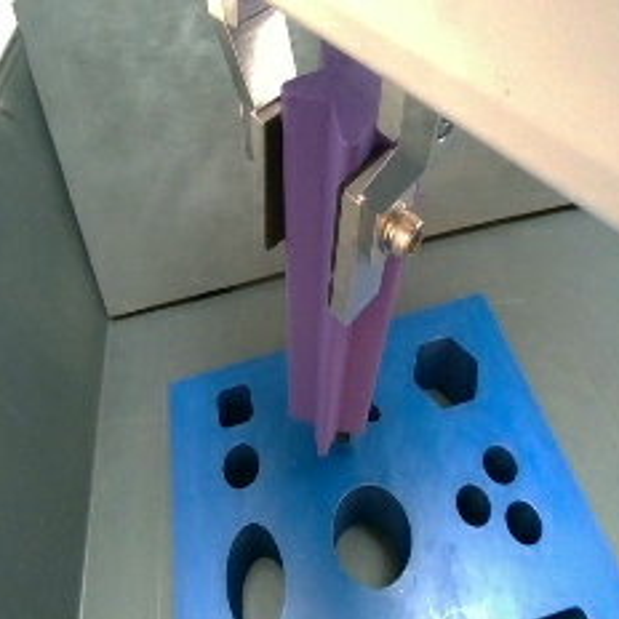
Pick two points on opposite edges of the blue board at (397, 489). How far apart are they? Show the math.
Physical size ≈ 23.2 cm
Edges: (174, 489), (577, 489)
Size in pixels = 577 - 174 = 403 px
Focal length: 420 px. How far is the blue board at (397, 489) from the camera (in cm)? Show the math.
Depth = focal length × physical size / size in pixels = 420 × 23.2 / 403 = 24.2 cm
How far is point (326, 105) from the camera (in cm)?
12.4
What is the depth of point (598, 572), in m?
0.212
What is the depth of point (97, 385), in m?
0.350
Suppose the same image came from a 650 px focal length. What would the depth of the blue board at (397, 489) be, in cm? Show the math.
Depth = focal length × physical size / size in pixels = 650 × 23.2 / 403 = 37.4 cm
